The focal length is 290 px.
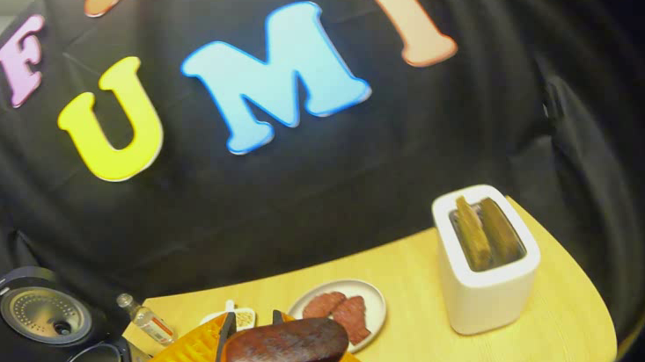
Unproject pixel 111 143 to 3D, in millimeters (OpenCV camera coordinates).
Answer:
(-543, -125, 587)

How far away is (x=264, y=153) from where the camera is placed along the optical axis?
648 millimetres

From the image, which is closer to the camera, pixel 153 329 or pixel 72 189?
pixel 153 329

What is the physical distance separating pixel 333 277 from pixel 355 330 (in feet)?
0.683

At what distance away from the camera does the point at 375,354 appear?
39.9cm

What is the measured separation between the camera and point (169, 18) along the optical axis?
1.709 ft

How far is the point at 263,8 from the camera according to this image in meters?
0.545

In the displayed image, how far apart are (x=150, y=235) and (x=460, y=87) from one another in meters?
0.961

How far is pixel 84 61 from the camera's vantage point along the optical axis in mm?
499

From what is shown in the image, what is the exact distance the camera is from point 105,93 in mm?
547

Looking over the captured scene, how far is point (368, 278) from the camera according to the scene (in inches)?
23.53

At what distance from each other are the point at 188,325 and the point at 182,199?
1.323ft

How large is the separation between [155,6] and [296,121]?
51.7 cm

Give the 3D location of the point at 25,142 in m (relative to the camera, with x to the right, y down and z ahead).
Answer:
(-0.853, -0.158, 0.479)

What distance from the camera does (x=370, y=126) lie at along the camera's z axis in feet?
2.127

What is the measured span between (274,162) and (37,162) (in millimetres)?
723

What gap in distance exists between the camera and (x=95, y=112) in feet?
1.812

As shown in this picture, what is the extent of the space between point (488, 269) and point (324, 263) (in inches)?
18.47

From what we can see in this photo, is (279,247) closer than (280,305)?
No

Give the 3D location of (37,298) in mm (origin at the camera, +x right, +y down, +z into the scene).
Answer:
(-498, 242, 267)
